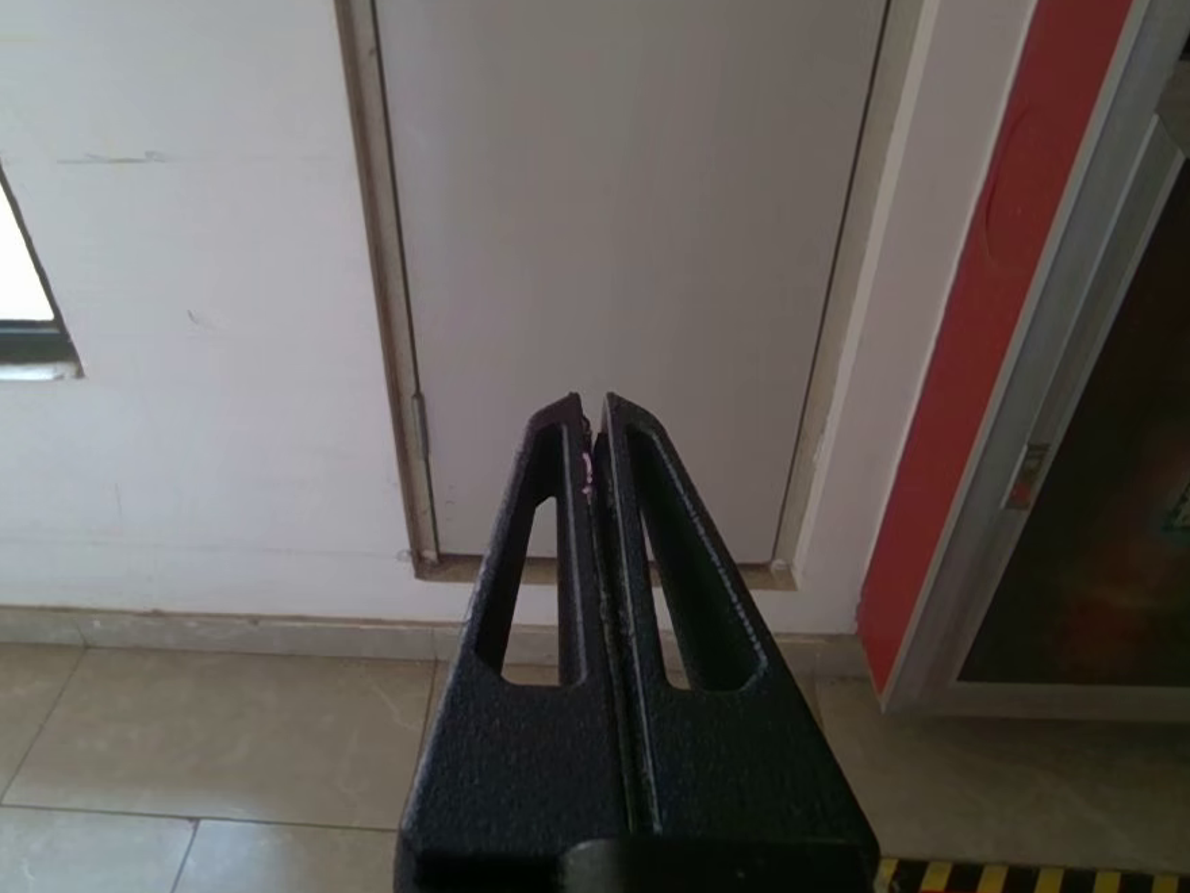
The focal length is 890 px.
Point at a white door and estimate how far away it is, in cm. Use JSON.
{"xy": [620, 236], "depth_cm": 102.0}
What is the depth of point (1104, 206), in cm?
73.4
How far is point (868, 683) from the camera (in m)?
1.364
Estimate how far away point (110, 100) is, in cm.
93.7
